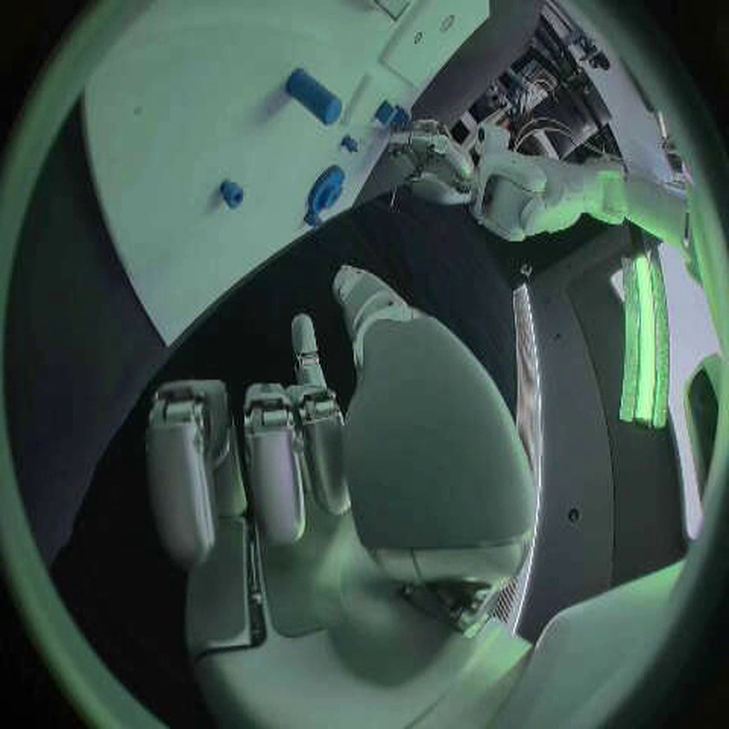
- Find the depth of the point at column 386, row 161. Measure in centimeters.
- About 33.4 centimeters
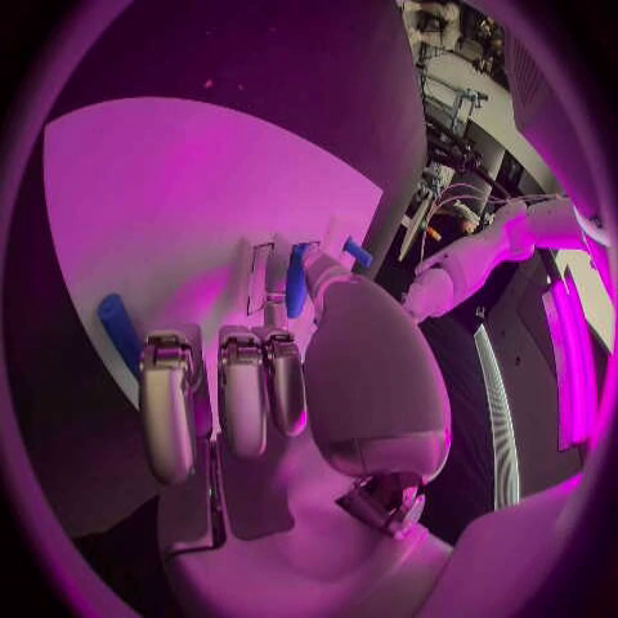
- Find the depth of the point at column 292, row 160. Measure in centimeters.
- About 11.5 centimeters
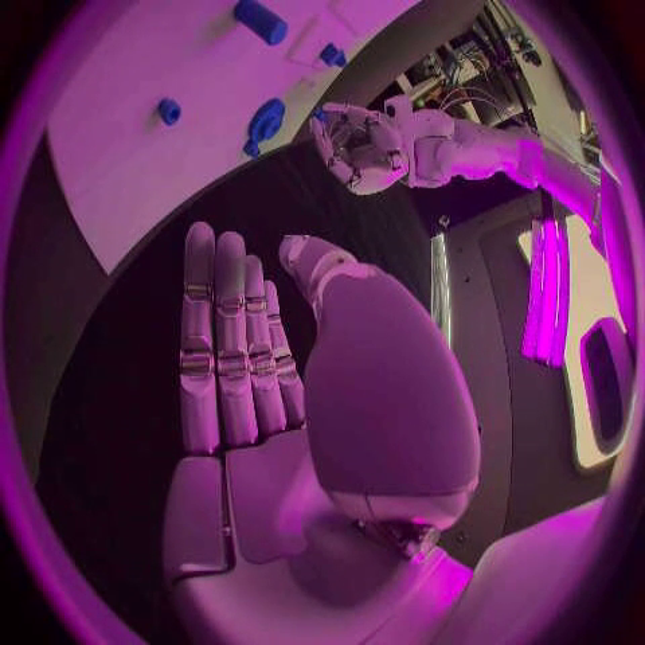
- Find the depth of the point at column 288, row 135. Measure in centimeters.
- About 28.9 centimeters
